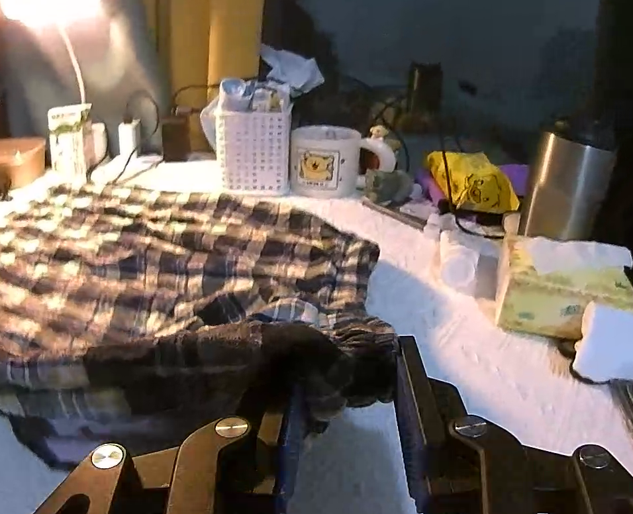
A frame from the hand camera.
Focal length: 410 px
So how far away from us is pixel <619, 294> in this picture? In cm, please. 25.5cm.
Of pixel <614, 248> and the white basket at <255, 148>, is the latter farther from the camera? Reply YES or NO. YES.
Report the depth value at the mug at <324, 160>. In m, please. 0.518m.
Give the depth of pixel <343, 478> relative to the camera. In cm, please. 19.7cm.
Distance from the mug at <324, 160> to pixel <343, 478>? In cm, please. 40.3cm.
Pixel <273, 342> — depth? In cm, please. 10.5cm.
